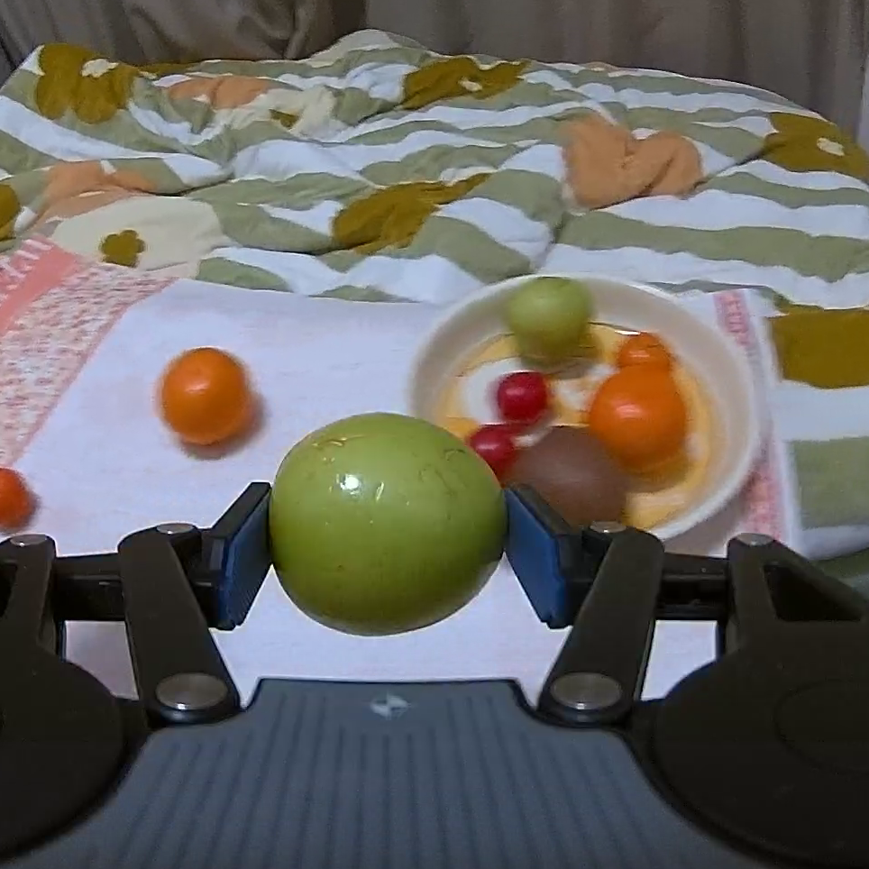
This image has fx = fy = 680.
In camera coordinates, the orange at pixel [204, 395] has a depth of 0.375 meters.
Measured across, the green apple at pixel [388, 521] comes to 0.045 meters.
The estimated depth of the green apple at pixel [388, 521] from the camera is 0.117 meters.
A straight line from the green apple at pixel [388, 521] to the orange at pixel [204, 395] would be 0.278 meters long.
